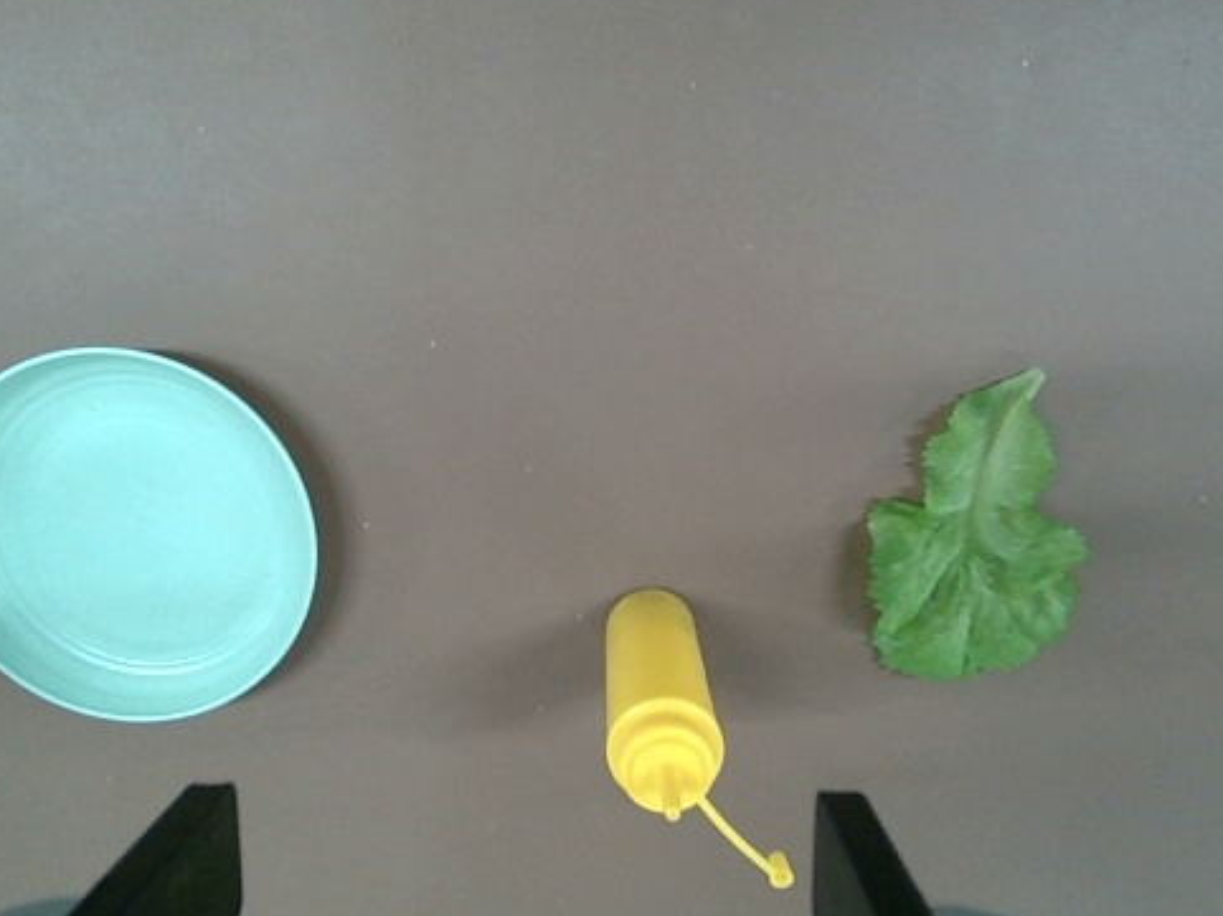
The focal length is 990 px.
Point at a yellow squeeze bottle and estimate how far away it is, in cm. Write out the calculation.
Pixel: (663, 737)
Endpoints: (616, 776), (722, 734)
Size in the image = sqrt((722 - 616)^2 + (776 - 734)^2) = 114 px
True size ≈ 4.6 cm
Depth = focal length * true size / size in the image = 990 * 4.6 / 114 = 39.9 cm
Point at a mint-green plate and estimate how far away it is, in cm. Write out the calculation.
Pixel: (117, 516)
Endpoints: (120, 351), (120, 719)
Size in the image = 719 - 351 = 368 px
True size ≈ 19.6 cm
Depth = focal length * true size / size in the image = 990 * 19.6 / 368 = 52.7 cm
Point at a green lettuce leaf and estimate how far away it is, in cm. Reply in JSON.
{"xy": [975, 589], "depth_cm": 51.5}
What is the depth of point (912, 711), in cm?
54.3
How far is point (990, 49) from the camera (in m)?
0.465
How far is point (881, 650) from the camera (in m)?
0.528
